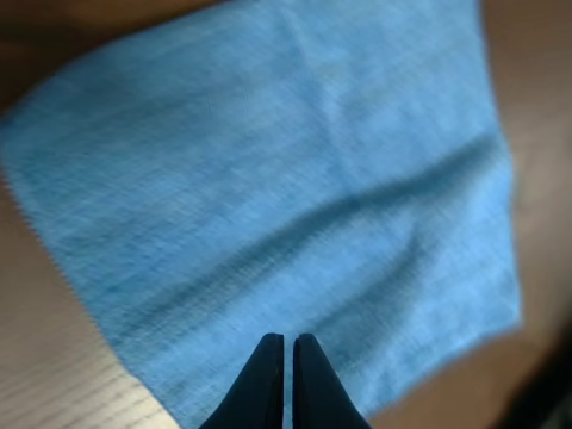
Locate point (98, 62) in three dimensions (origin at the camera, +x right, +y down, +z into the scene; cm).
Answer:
(-8.0, -6.5, 16.4)

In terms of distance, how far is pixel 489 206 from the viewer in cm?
29.9

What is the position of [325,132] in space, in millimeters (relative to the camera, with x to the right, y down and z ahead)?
(23, -47, 222)

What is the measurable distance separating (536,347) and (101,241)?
1.240ft

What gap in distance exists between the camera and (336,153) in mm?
227

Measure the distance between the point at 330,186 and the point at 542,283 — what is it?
251mm

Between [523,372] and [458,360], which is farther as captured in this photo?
[523,372]

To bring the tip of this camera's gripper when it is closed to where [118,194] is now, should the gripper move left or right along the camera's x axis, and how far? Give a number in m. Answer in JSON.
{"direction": "left", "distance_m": 0.075}

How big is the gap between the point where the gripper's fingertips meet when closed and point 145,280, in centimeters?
11.0

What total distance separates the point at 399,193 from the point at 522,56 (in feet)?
0.535

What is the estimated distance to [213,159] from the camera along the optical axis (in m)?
0.193

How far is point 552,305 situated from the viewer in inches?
14.13

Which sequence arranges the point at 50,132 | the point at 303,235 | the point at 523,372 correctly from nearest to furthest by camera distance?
the point at 50,132 → the point at 303,235 → the point at 523,372

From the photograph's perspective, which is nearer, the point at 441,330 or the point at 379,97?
the point at 379,97

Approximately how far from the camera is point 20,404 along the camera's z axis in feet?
0.540

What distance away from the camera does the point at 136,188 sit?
177 mm

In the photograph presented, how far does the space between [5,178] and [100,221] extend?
39mm

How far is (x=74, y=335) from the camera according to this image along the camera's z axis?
0.172m

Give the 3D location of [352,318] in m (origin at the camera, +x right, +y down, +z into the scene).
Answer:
(0.042, 0.066, 0.245)

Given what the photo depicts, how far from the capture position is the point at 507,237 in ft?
1.031

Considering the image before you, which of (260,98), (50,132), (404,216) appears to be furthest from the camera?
(404,216)

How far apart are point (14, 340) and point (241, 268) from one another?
0.104 metres

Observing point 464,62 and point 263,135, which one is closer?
point 263,135

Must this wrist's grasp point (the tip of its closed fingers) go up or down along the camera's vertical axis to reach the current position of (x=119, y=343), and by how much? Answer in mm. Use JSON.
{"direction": "down", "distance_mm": 27}

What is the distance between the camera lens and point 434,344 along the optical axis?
0.286 meters

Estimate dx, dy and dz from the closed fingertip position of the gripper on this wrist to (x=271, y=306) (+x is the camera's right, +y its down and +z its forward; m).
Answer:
(-0.008, 0.018, 0.121)

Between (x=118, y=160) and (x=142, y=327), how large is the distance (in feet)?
0.260
